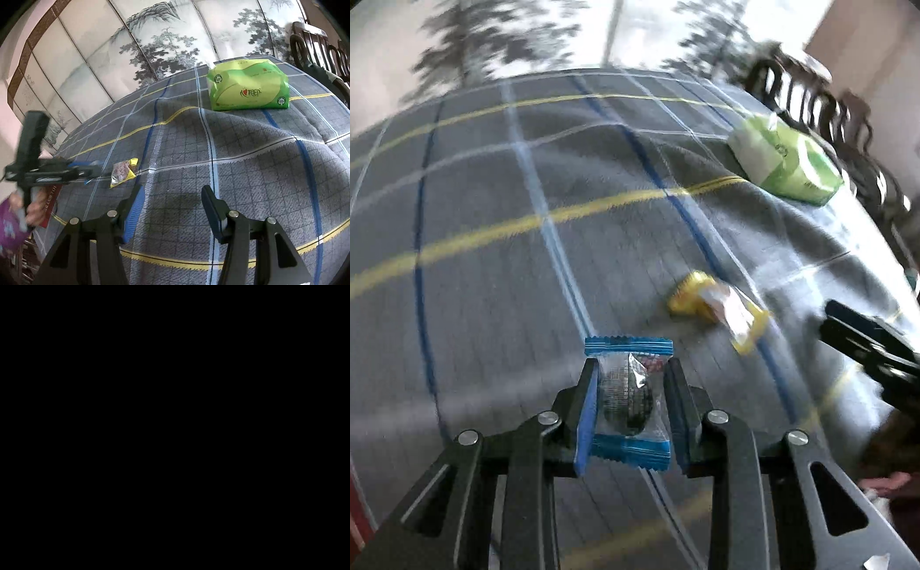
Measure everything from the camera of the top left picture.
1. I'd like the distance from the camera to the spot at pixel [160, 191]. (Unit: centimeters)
about 14.9 centimetres
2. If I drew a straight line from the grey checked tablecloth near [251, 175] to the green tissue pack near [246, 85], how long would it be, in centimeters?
about 12.3 centimetres
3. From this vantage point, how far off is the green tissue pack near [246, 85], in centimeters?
about 15.0 centimetres
